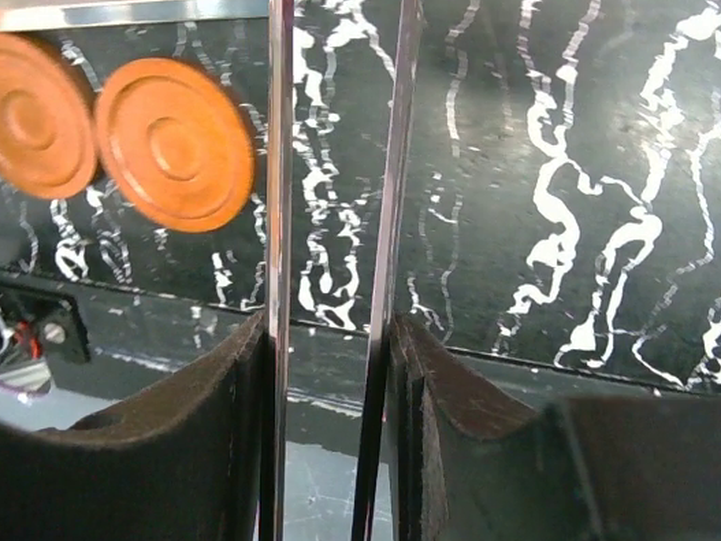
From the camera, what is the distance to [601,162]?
0.27 m

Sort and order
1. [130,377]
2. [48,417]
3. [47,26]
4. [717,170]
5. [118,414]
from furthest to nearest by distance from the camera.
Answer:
[48,417] > [130,377] > [47,26] > [717,170] > [118,414]

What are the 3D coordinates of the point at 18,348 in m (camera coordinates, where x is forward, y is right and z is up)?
(0.481, -0.308, -0.070)

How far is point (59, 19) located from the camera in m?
0.31

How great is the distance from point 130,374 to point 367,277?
0.25 meters

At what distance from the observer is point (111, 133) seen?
336 mm

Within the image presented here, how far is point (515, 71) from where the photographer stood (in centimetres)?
26.3

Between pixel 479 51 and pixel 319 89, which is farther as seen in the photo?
pixel 319 89

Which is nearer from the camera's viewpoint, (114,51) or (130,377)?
(114,51)

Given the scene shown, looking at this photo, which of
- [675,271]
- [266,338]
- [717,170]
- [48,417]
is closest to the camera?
[266,338]

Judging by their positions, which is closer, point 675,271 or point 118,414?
point 118,414

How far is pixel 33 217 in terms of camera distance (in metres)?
0.41

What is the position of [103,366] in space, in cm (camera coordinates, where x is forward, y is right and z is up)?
(47.2, -22.6, -8.4)

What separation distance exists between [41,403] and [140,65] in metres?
0.39

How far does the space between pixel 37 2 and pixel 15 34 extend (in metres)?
0.03

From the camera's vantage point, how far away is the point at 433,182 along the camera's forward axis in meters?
0.30

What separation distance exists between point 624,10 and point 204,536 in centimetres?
26.3

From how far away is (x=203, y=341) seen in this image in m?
0.42

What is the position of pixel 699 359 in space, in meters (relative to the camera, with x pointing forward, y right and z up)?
(0.309, 0.196, -0.051)

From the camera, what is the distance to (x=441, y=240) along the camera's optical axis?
0.32m

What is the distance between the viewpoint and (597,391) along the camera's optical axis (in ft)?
1.11

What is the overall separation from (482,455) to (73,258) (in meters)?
0.44

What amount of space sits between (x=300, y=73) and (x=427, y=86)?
71 millimetres
